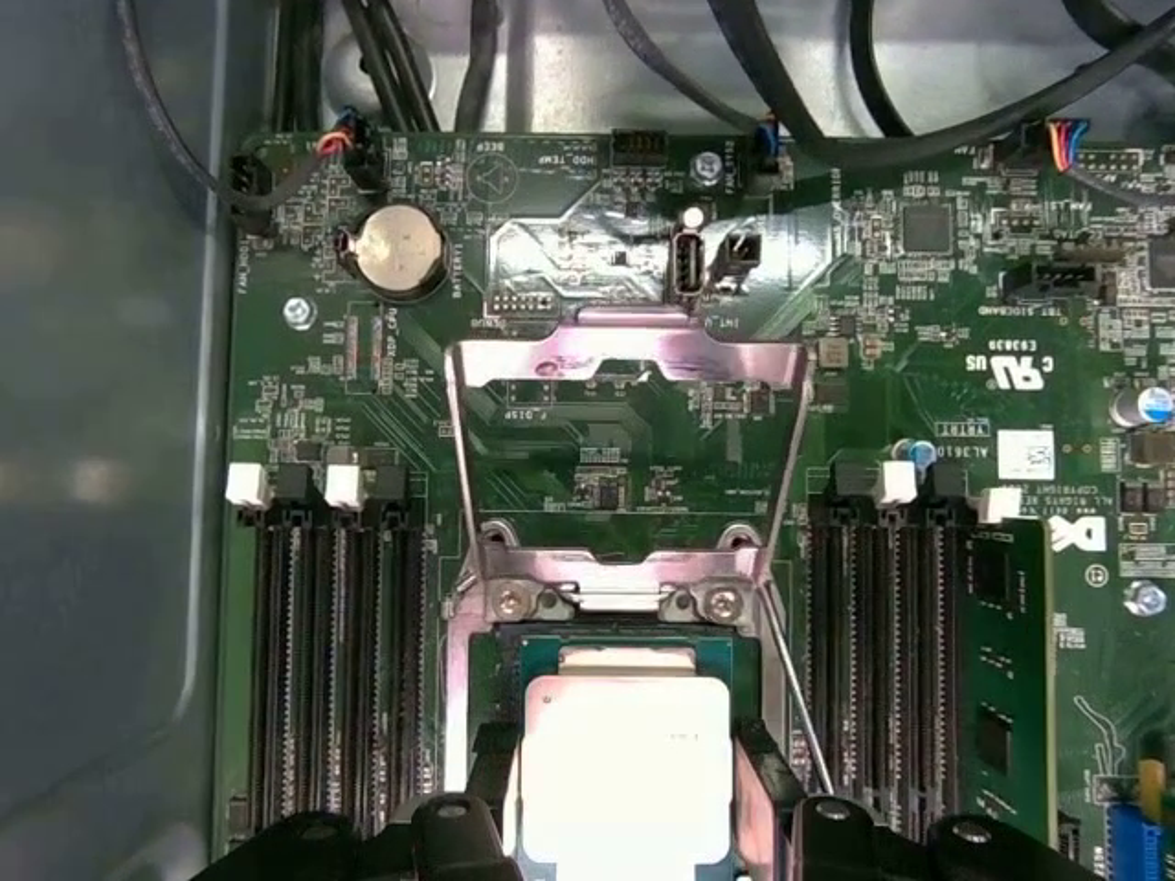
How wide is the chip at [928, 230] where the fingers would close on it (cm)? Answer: 1.2
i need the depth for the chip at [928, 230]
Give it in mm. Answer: 170
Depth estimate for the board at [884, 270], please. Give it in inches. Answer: 6.7
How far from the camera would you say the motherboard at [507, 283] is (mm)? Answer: 170
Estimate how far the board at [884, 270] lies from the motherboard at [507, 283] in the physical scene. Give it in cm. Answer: 8.8
